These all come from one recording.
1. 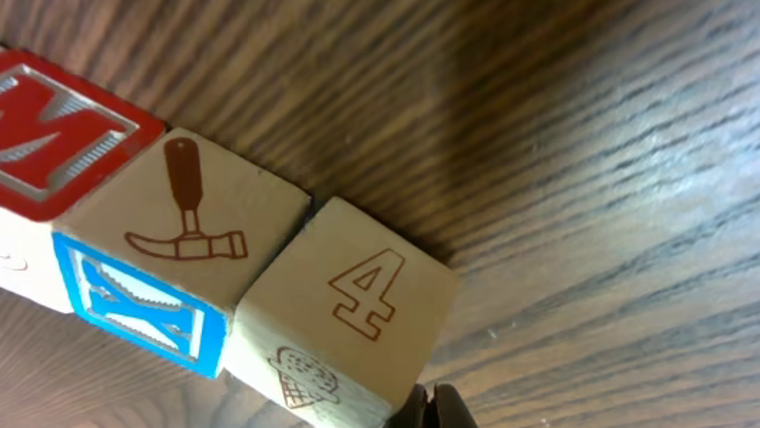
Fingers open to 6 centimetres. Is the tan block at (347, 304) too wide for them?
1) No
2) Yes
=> 1
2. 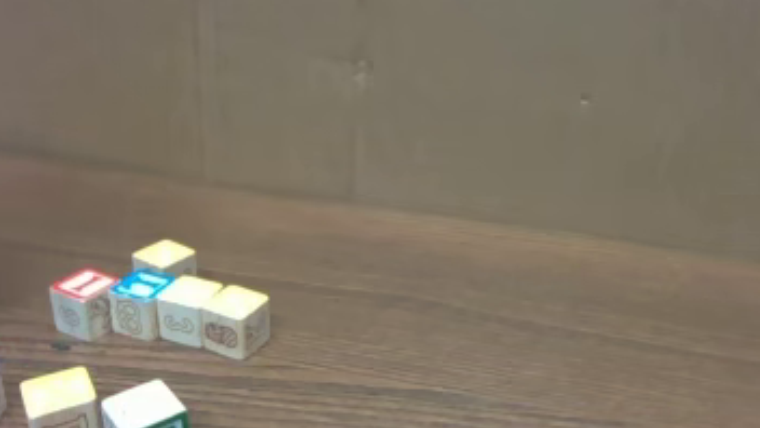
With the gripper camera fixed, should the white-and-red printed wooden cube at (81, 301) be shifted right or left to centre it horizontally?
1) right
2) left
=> 1
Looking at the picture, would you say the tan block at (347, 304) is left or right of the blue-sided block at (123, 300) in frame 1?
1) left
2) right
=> 2
